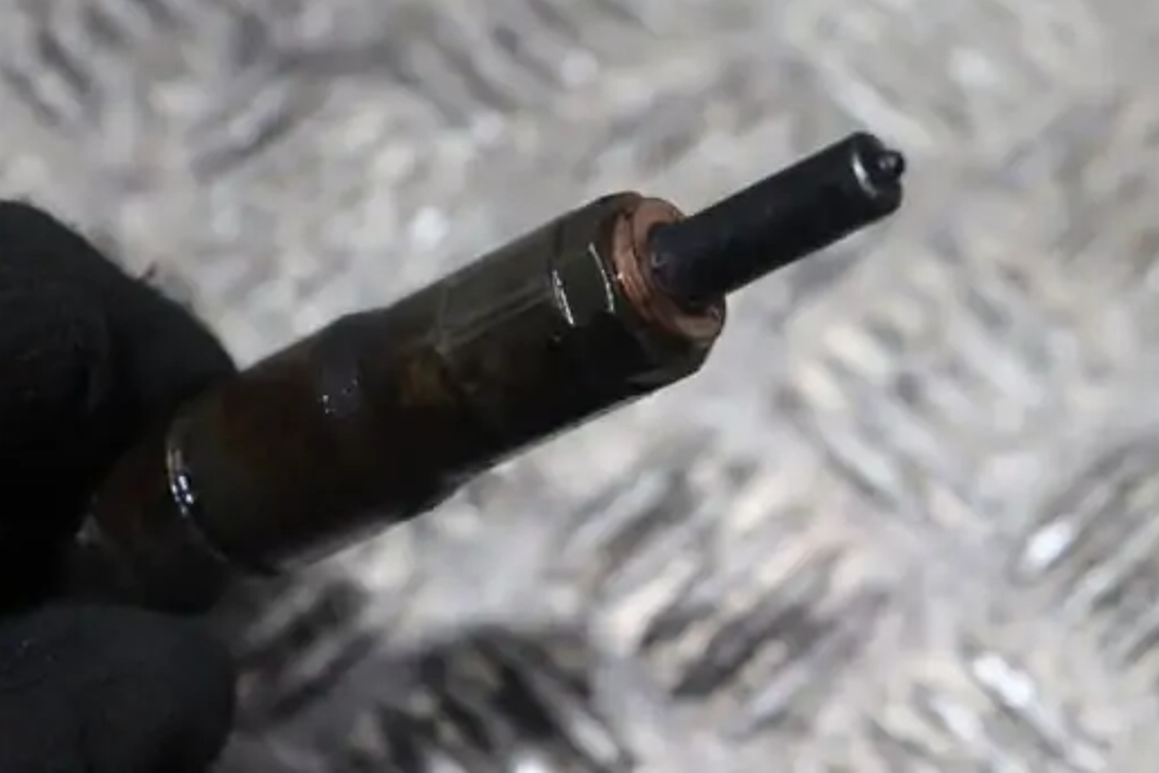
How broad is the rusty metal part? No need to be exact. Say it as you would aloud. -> two centimetres
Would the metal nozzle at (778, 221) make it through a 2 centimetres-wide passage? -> yes
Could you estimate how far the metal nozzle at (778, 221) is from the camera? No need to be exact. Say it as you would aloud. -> twenty-eight centimetres
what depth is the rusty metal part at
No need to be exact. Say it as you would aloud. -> thirty-one centimetres
